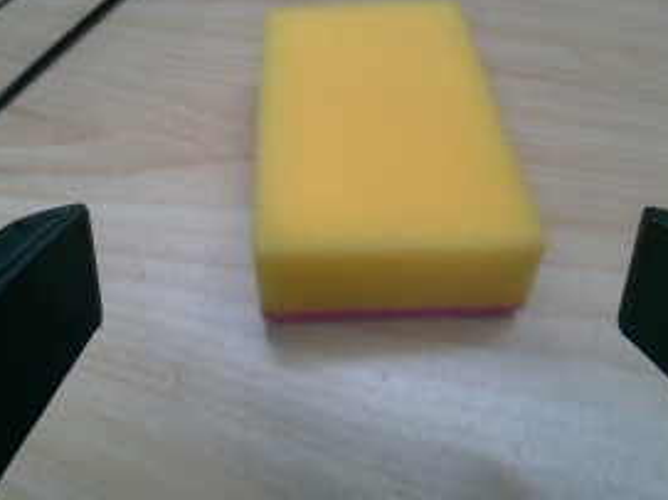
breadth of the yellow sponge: 7 cm.
